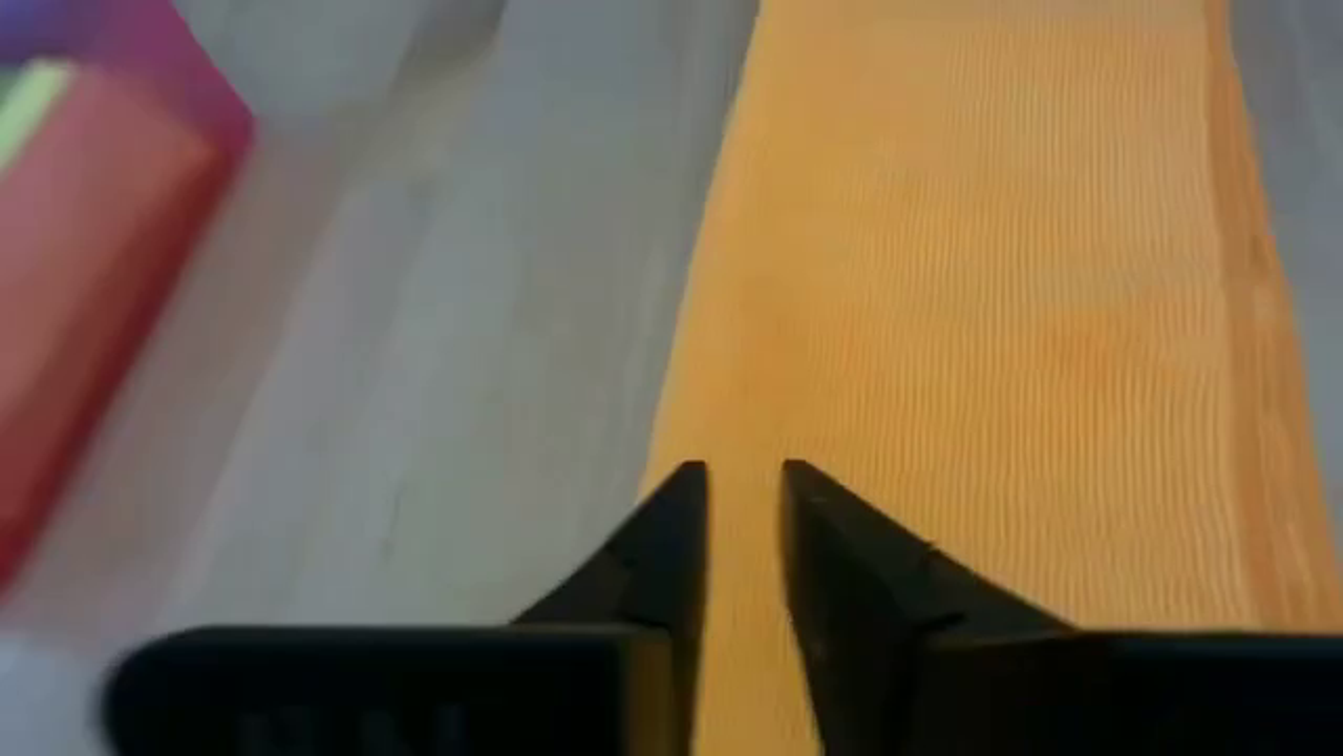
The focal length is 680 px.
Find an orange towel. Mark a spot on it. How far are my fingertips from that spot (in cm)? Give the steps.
Where the fingertips would meet: at (740, 503), depth ≈ 11.0 cm
Orange towel: at (987, 328), depth ≈ 18.4 cm
Ahead = object depth − fingertip depth = 18.4 − 11.0 = 7.4 cm
Right of the fingertips ≈ 7.4 cm
Down from the fingertips ≈ -3.4 cm
Distance = √(ahead² + right² + down²) = √(7.4² + 7.4² + (-3.4)²) = 11.0 cm
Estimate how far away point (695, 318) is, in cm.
20.8
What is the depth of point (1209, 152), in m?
0.192
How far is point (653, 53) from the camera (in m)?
0.274
